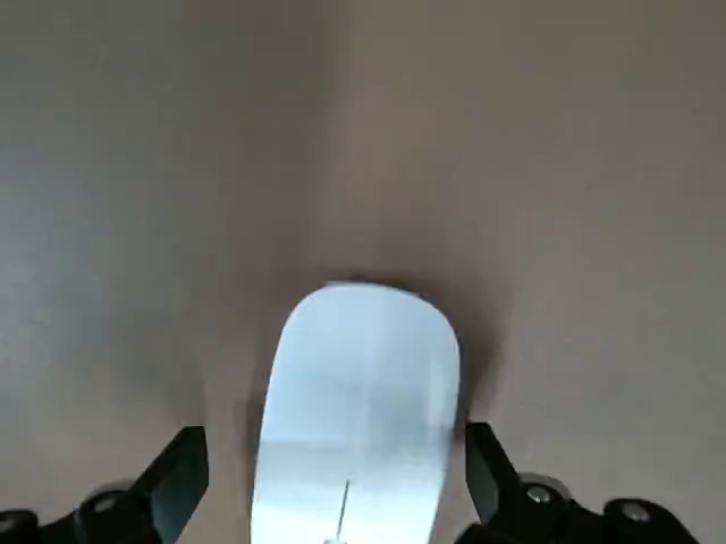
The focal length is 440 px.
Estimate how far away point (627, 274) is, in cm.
14.1
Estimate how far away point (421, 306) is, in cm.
13.4
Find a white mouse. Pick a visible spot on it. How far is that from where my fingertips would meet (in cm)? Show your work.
Where the fingertips would meet: at (340, 427), depth ≈ 15.6 cm
White mouse: at (359, 416), depth ≈ 13.2 cm
Forward = object depth - fingertip depth = 13.2 - 15.6 = -2.4 cm
Right of the fingertips ≈ 0.7 cm
Down from the fingertips ≈ -1.2 cm
Total distance = √(forward² + right² + down²) = √((-2.4)² + 0.7² + (-1.2)²) = 2.8 cm
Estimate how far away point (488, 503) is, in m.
0.112
